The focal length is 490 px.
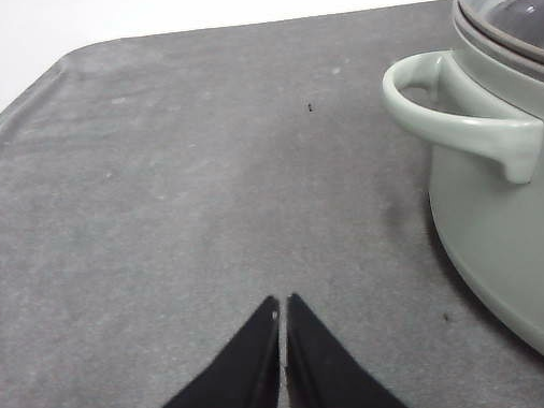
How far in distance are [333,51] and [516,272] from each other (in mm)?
434

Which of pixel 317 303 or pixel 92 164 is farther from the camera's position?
pixel 92 164

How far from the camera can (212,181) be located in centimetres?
38.8

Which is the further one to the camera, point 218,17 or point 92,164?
point 218,17

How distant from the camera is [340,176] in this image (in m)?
0.367

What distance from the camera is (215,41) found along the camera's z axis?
0.668 meters

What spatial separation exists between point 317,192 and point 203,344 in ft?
0.464

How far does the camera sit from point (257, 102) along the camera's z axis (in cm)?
49.4

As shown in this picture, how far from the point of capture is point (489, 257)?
21.2 cm

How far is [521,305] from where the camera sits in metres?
0.205

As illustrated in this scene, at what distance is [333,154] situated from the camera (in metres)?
0.394

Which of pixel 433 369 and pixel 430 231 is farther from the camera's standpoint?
pixel 430 231

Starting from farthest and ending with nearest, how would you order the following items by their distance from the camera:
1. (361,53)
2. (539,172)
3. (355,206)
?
(361,53)
(355,206)
(539,172)

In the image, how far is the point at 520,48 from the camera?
6.52 inches

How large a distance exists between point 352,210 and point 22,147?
1.117ft

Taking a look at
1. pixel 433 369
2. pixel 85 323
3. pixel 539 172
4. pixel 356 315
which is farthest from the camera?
pixel 85 323

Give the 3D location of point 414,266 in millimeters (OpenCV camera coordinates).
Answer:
(83, 37, 283)

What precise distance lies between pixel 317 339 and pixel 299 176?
294 millimetres

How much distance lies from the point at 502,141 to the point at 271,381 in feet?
0.393

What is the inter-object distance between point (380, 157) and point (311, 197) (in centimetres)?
7.0

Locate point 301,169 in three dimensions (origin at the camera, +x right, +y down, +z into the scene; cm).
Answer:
(2.3, -2.8, 38.4)

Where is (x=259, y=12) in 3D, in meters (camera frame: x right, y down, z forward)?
(-0.017, -0.273, 0.689)

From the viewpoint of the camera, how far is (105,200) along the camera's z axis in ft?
1.277
